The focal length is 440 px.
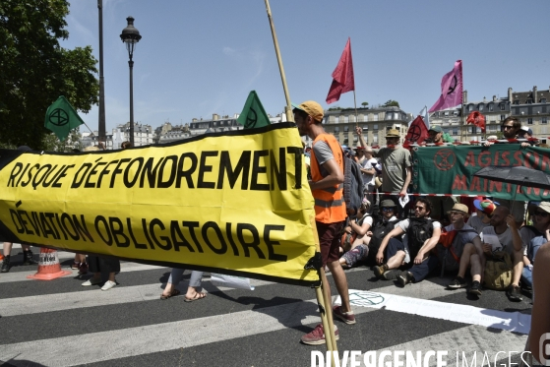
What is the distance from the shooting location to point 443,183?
855 centimetres

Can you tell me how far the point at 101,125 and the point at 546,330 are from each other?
41.5ft

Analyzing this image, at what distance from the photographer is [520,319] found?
440cm

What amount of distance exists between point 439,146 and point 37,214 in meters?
7.32

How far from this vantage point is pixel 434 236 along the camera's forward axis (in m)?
6.20

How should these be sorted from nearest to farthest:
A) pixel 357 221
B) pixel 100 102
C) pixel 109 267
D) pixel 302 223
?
pixel 302 223 → pixel 109 267 → pixel 357 221 → pixel 100 102

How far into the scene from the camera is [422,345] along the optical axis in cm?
379

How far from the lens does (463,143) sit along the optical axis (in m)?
8.37

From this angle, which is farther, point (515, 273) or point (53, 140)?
point (53, 140)

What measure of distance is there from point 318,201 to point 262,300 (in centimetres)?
191

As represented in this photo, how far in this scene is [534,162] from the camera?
24.0 ft

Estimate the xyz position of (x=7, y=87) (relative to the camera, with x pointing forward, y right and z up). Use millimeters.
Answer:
(19536, -11902, 4287)

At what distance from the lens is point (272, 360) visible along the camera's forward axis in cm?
355

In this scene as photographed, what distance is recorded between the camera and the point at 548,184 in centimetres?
528

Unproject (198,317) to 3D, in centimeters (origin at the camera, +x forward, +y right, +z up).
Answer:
(469, -82, -142)

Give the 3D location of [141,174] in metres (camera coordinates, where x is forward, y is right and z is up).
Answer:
(3.02, -0.92, 0.06)

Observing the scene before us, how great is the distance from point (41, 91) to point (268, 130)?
21.6 m

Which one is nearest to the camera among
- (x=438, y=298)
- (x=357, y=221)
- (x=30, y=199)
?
(x=30, y=199)

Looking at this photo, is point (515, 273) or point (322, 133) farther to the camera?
point (515, 273)

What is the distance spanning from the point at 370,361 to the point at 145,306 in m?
2.82

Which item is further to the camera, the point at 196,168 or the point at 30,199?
the point at 30,199

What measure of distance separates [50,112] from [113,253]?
20.3 ft

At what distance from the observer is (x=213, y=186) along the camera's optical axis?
267cm
